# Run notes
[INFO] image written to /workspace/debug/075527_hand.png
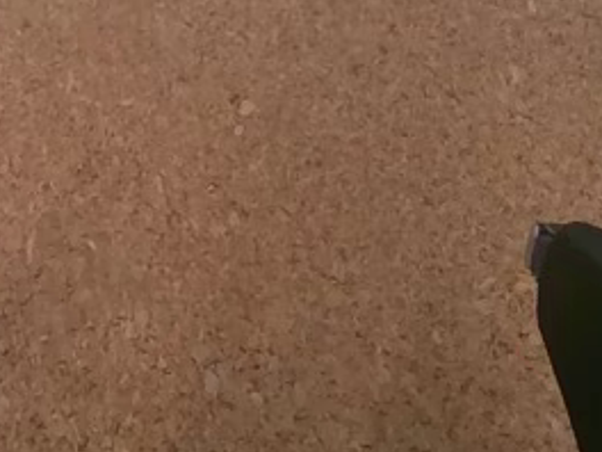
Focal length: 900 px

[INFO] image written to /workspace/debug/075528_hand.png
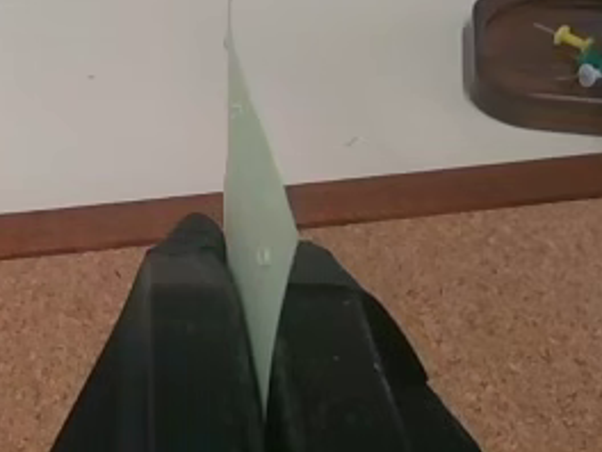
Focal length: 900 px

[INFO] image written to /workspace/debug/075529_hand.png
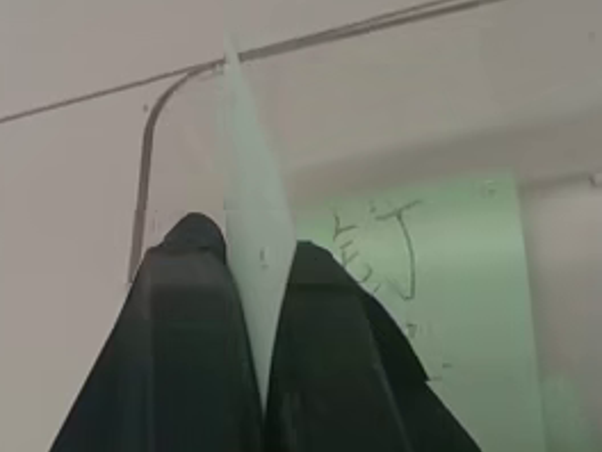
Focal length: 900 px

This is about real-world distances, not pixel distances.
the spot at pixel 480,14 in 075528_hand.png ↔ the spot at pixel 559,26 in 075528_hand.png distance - 2.9 centimetres
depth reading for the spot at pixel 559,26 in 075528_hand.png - 35.5 centimetres
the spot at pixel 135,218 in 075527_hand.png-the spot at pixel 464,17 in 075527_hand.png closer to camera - the spot at pixel 135,218 in 075527_hand.png
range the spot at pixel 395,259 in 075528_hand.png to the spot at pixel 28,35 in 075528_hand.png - 20.3 centimetres
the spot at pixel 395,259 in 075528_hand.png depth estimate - 24.2 centimetres
